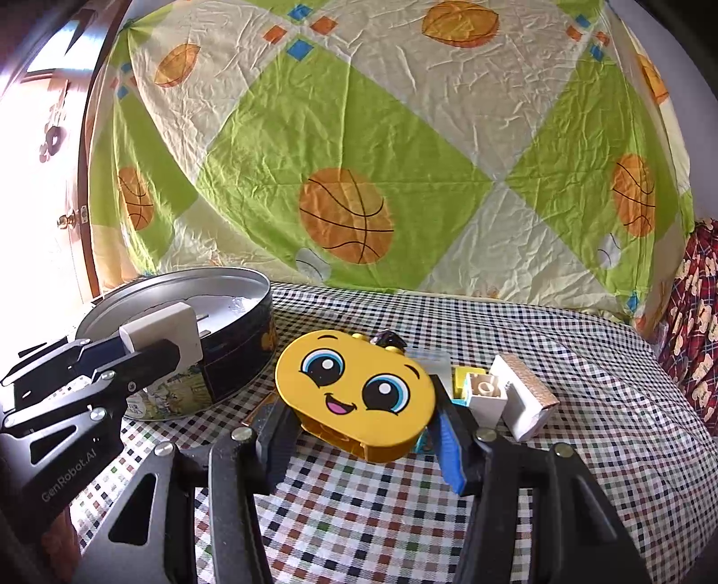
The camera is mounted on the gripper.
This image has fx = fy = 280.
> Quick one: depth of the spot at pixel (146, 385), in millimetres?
101 millimetres
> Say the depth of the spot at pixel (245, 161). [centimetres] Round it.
40 centimetres
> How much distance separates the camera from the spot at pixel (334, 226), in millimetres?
432 millimetres
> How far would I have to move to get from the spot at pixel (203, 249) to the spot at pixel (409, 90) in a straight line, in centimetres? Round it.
49 centimetres
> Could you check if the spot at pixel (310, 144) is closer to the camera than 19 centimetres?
no
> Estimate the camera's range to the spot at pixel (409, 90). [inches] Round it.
13 inches
